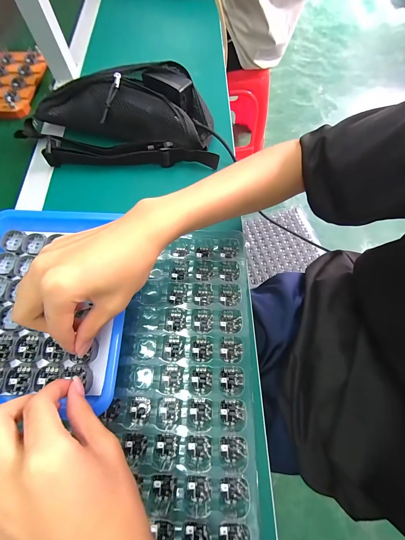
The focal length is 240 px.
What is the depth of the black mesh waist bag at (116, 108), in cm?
39.1
